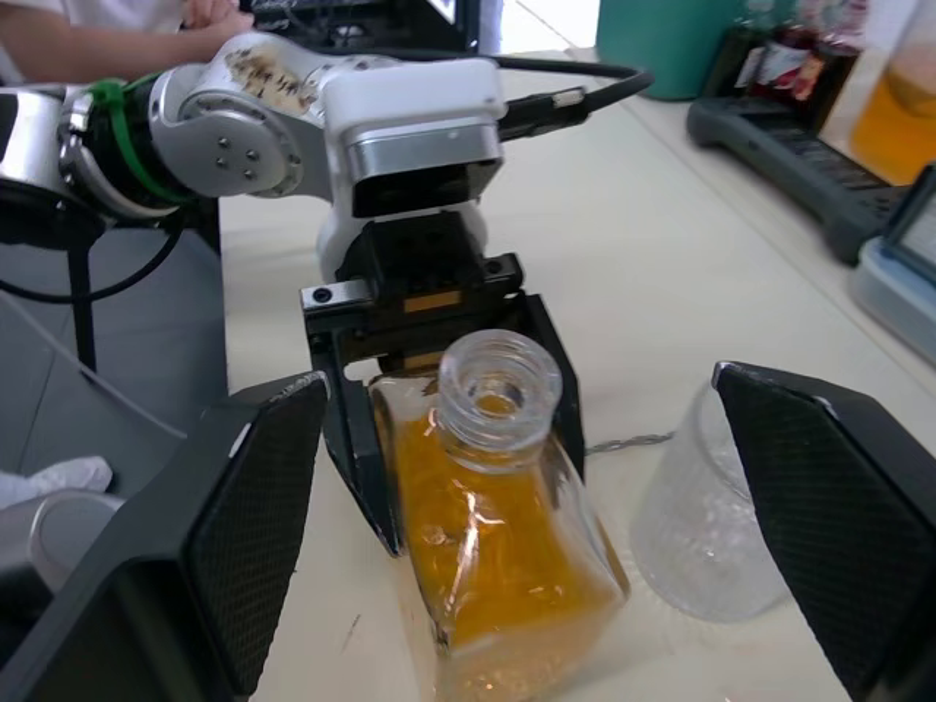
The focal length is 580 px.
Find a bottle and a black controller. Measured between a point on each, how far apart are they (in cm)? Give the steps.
Bottle: pixel (515, 581), depth ≈ 13.9 cm
Black controller: pixel (853, 204), depth ≈ 40.4 cm
Gap in the image plane ≈ 30.8 cm
Depth gap = 40.4 - 13.9 = 26.5 cm
Distance = sqrt(gap in the image plane^2 + depth gap^2) = sqrt(30.8^2 + 26.5^2) = 40.6 cm
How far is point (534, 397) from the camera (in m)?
0.139
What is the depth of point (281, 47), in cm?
24.0
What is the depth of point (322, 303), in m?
0.182
